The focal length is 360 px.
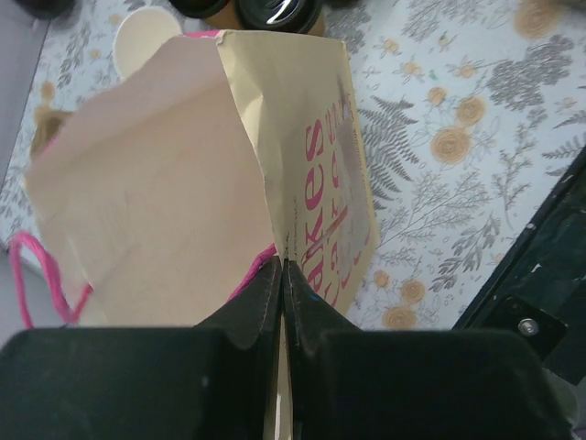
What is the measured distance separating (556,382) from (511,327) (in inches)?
3.10

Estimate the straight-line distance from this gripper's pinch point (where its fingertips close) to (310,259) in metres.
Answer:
0.030

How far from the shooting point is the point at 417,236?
0.422 m

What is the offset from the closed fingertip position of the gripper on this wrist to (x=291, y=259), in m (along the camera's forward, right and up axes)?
(-0.001, 0.004, 0.003)

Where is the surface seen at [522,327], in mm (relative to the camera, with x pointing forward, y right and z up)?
(400, 266, -117)

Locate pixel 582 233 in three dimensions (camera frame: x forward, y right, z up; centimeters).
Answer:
(37.5, 31.4, -1.1)

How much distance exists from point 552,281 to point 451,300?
10.5cm

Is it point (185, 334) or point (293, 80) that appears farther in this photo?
point (293, 80)

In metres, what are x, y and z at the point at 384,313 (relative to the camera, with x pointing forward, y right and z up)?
(0.445, 0.122, -0.111)

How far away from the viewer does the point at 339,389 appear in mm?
31

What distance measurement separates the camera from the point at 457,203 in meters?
0.406

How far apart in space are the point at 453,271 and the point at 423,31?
272 millimetres

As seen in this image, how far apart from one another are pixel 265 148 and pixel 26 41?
2.034 feet

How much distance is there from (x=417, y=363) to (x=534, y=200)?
17.18 inches

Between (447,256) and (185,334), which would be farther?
(447,256)

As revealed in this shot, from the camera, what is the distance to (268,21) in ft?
1.100

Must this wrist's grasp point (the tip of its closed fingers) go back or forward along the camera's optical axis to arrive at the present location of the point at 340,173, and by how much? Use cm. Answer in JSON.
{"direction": "forward", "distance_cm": 7.3}

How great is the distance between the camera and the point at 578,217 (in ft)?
1.230

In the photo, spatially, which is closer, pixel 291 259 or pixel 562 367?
pixel 291 259

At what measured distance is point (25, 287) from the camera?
0.607m

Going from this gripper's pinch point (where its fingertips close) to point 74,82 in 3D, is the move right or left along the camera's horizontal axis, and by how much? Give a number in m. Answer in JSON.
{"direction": "left", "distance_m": 0.316}

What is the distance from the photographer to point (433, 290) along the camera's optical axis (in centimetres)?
42.5

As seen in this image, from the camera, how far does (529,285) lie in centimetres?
39.6

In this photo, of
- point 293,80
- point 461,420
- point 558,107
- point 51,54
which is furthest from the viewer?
point 51,54

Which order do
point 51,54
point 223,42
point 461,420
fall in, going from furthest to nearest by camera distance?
point 51,54
point 223,42
point 461,420

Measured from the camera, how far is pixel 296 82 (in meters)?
0.159

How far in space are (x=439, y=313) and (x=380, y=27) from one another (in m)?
0.340
